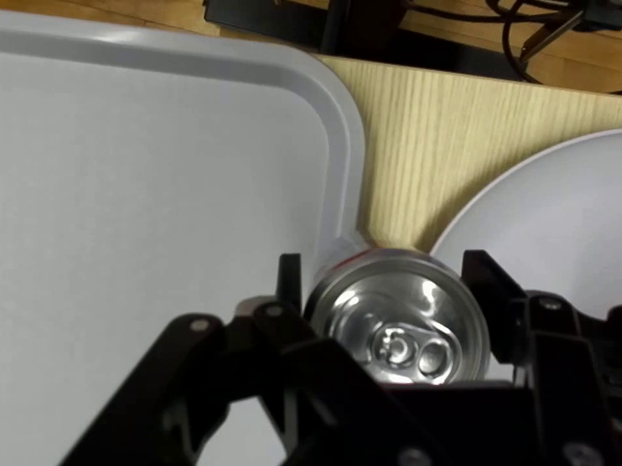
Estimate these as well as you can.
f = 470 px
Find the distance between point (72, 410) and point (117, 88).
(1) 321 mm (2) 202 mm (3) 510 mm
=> (2) 202 mm
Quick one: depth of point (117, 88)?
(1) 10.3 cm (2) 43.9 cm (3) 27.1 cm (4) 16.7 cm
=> (3) 27.1 cm
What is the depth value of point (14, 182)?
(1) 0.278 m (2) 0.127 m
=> (1) 0.278 m
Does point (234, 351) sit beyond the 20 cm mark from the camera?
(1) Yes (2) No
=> (2) No
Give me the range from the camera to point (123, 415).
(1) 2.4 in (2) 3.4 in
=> (2) 3.4 in
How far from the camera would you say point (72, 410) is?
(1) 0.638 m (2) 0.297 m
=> (2) 0.297 m
